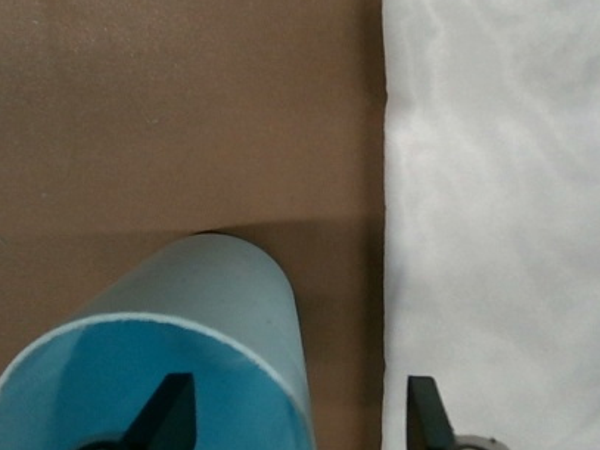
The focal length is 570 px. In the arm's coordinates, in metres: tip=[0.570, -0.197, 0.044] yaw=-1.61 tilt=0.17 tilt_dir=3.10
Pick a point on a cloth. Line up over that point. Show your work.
Cloth: pixel (593, 9)
Going straight down, the gripper lands at: (299, 427)
Error right in the image: about 0.092 m
Error up in the image: about 0.116 m
Image right, in the arm's axes = (cos(yaw), sin(yaw)) = (cos(-1.61), sin(-1.61)) = (-0.039, -0.999)
Image up, in the arm's axes = (-sin(yaw), cos(yaw)) = (0.999, -0.039)
Move = error right * image right + error up * image up = 0.092 * (-0.039, -0.999) + 0.116 * (0.999, -0.039) = (0.112, -0.096) m
Target = tip + move = (0.570, -0.197) + (0.112, -0.096) = (0.682, -0.293) m
Length of the move = sqrt(0.112^2 + (-0.096)^2) = 0.148 m
Lined up already (within 0.02 m)? 0.148 >= 0.02, so no
